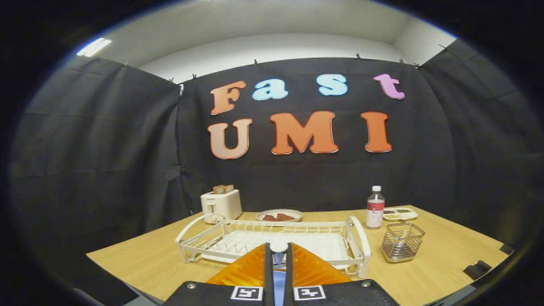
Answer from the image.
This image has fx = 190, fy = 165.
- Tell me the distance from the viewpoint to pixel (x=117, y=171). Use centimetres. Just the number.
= 70.1
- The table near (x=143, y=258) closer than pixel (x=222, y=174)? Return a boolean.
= true
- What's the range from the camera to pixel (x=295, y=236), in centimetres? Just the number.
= 52.8
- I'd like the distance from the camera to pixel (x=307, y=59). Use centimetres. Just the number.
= 100.8
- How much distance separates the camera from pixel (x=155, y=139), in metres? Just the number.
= 0.976
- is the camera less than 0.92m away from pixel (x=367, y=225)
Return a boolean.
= true
